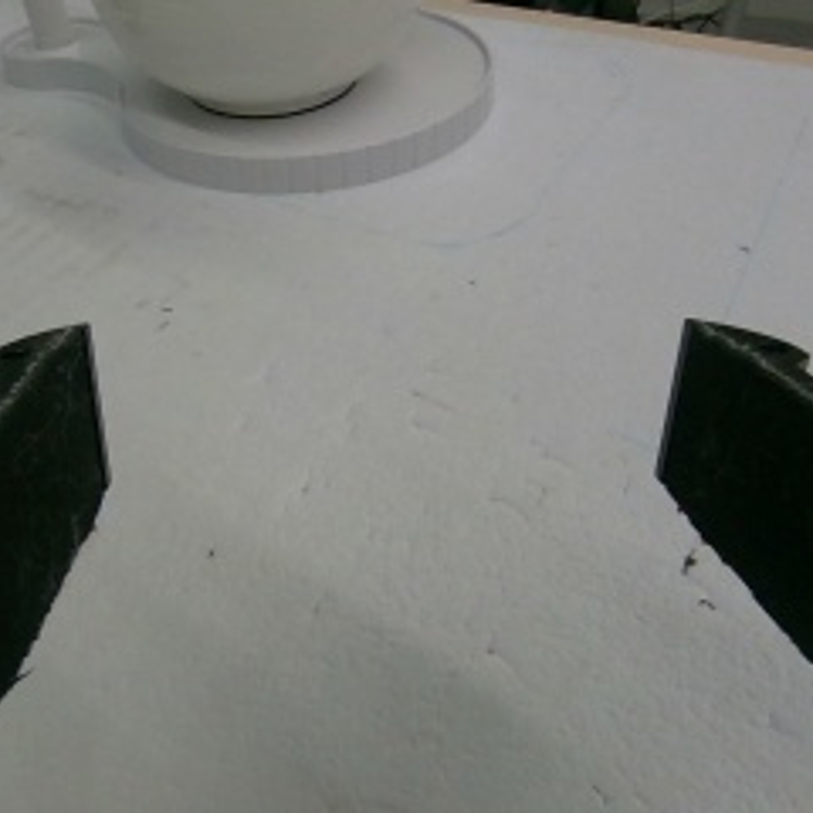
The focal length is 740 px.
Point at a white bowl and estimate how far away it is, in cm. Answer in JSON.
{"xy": [262, 59], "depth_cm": 26.4}
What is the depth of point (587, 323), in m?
0.22
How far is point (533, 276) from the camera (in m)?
0.23
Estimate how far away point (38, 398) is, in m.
0.09
